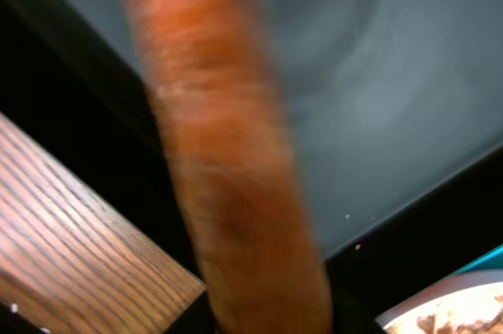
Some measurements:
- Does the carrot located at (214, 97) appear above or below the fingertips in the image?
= above
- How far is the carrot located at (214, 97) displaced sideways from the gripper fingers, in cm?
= left by 1.2
